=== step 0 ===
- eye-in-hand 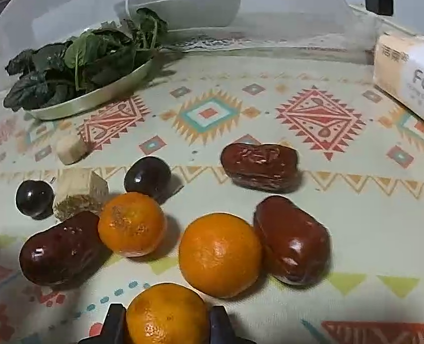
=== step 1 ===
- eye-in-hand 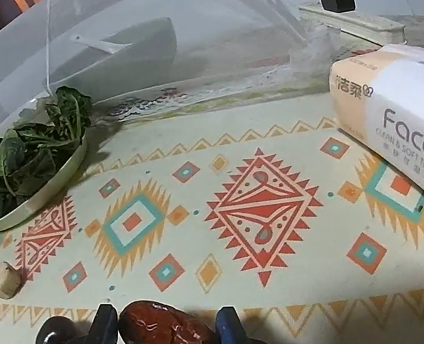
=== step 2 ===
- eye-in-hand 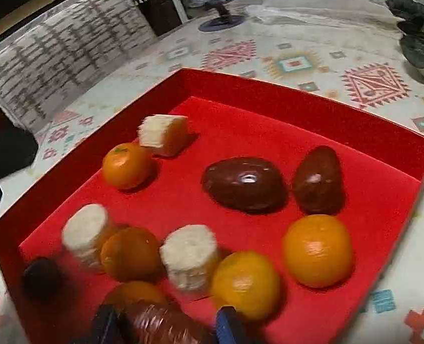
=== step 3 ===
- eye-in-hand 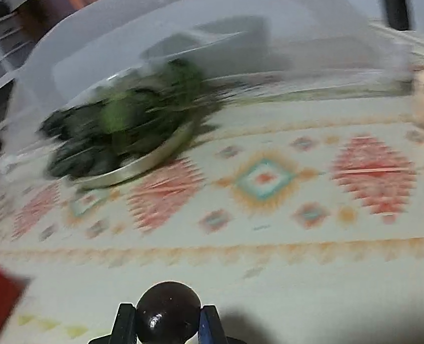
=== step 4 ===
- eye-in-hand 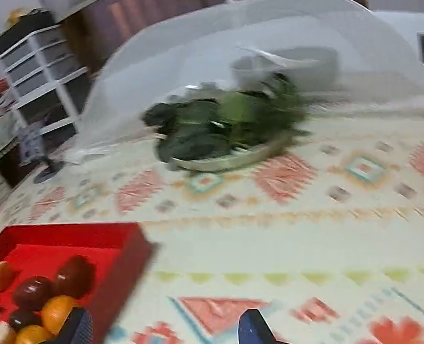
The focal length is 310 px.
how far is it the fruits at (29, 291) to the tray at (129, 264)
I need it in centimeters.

10.1 cm

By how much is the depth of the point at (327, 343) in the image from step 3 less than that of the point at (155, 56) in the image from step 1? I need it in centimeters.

17.7 cm

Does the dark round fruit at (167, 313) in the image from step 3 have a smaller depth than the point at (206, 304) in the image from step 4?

Yes

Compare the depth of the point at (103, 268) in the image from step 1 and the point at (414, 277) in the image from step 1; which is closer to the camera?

The point at (414, 277) in the image from step 1

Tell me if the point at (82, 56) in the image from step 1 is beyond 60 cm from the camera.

No

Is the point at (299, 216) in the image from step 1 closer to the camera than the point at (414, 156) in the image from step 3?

Yes

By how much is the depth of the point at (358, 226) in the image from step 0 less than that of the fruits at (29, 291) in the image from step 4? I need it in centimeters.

7.4 cm

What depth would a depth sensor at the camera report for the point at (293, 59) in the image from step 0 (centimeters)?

33.0 cm

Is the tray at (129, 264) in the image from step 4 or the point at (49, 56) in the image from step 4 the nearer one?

The tray at (129, 264) in the image from step 4

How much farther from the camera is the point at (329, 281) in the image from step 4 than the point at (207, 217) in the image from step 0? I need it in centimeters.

7.0 cm

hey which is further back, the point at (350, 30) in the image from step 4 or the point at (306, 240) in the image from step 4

The point at (350, 30) in the image from step 4

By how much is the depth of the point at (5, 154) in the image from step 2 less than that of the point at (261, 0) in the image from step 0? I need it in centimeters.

24.2 cm

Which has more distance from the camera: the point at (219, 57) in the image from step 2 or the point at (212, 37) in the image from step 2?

The point at (212, 37) in the image from step 2

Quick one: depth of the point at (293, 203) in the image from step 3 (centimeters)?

21.8 cm

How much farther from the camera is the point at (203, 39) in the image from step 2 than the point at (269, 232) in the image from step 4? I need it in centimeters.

18.7 cm

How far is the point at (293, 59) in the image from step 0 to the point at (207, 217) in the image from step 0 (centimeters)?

27.2 cm

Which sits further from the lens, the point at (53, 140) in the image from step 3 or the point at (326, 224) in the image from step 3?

The point at (53, 140) in the image from step 3

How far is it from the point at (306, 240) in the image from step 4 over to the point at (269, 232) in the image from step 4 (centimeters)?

3.5 cm

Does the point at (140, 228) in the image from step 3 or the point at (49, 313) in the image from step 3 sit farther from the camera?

The point at (140, 228) in the image from step 3

